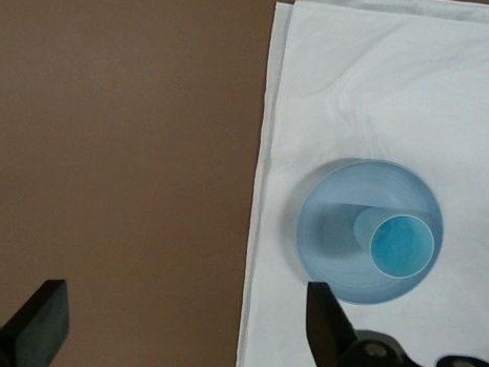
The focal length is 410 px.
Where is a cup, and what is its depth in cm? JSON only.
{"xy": [394, 237], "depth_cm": 52.8}
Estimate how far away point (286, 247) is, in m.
0.562
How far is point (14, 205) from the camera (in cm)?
56.5
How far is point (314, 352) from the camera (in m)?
0.137
